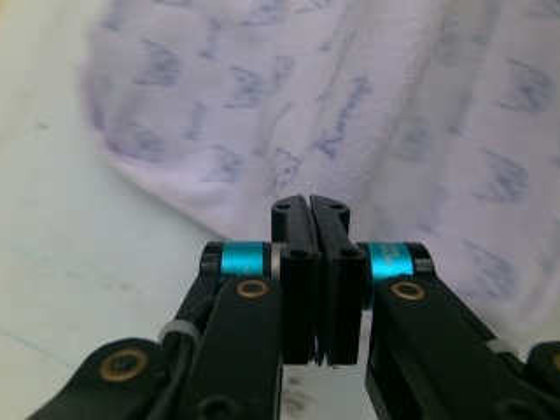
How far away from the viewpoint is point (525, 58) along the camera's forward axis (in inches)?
9.21

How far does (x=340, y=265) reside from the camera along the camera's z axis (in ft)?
0.26

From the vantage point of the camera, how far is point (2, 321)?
25.5cm

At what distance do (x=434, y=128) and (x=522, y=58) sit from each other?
0.07m

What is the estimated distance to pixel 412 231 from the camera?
0.22 metres

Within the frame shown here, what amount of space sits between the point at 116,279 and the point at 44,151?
0.12 meters

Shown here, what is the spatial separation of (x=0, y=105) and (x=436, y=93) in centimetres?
32.2

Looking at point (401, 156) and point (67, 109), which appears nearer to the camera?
point (401, 156)

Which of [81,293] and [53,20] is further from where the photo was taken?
[53,20]

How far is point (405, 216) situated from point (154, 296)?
0.16 metres

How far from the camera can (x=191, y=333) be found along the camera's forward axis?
6.7 cm

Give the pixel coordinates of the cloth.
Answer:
[408,114]

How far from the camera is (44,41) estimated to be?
11.76 inches

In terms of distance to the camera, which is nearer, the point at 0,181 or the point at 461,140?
the point at 461,140

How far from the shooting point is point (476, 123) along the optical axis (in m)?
0.23

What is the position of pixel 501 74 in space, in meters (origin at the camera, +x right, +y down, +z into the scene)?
(0.135, -0.083, 0.233)

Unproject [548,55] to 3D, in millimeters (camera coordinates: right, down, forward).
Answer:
(163, -94, 234)

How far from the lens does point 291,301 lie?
8.3 cm
